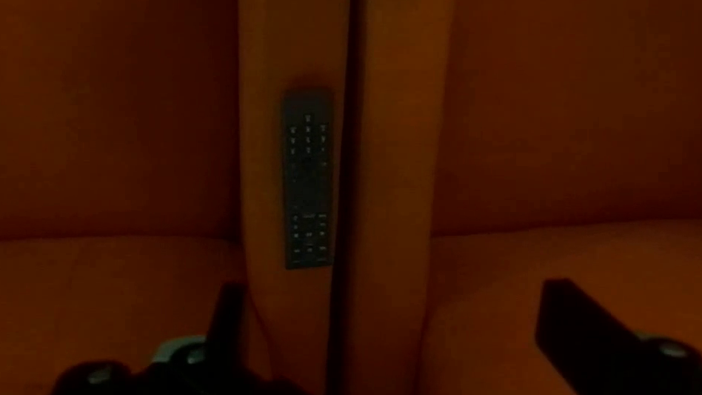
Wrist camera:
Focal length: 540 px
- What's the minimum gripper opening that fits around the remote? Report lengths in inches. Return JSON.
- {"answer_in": 1.8}
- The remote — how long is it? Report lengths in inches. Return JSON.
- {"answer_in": 6.9}
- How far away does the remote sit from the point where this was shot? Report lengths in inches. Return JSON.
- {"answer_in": 19.8}
